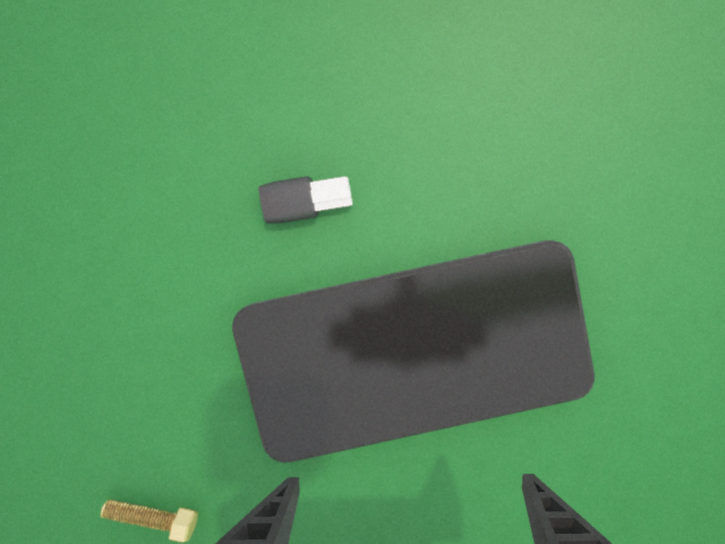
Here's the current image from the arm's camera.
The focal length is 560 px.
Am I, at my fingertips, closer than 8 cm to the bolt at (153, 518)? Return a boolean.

false

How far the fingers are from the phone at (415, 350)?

roughly 8.5 cm

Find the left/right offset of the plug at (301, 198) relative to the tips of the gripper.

Roughly 4.4 cm left for the plug at (301, 198).

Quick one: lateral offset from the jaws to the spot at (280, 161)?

5.5 cm left to line up with the spot at (280, 161).

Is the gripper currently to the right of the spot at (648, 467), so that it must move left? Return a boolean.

false

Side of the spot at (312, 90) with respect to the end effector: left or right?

Confirmed: left.

